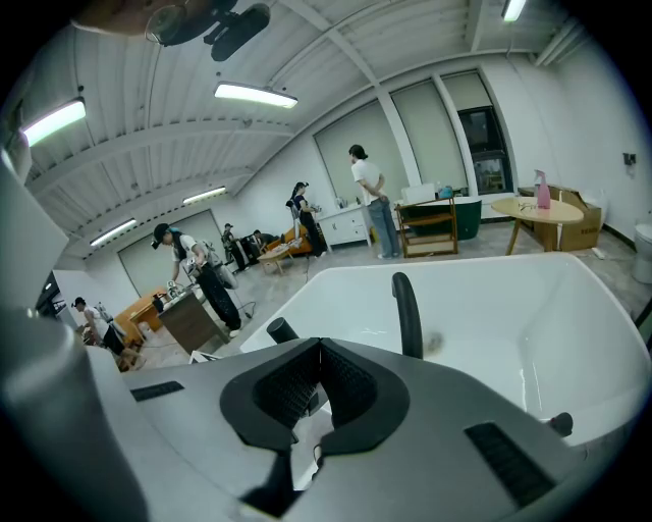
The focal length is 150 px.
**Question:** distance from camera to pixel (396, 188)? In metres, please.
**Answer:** That's 2.557 metres.

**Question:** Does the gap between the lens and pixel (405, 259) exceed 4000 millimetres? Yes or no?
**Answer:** No.

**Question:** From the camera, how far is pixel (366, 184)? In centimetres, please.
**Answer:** I'd estimate 162.0 centimetres.

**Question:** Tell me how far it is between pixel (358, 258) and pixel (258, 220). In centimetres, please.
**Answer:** Around 387.5 centimetres, point to point.

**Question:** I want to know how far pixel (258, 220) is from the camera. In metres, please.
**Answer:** Roughly 4.834 metres from the viewpoint.

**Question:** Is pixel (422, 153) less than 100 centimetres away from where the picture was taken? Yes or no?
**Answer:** No.

